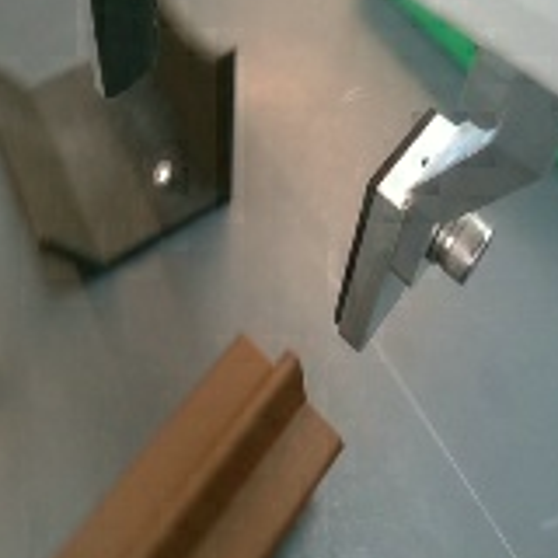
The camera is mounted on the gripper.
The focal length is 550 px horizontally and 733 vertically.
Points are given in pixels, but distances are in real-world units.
1. What is the distance between point 165,441 and point 451,409, measured point to point?
approx 13.4 centimeters
2. which is nearer, point 54,395 or point 165,441
Point 165,441 is closer to the camera.
3. I want to know how far point 148,266 is from the camera.
I'd estimate 27.8 centimeters.
4. For my depth test, please say which of point 102,210 and point 350,503 is the farther object.
It's point 102,210.
5. Depth of point 451,409 from the viewer?
Maybe 25.9 centimeters.
6. Range to point 444,451?
25.0 centimeters.
7. How far is point 350,503 to point 54,395?
About 13.7 centimeters, straight-line.
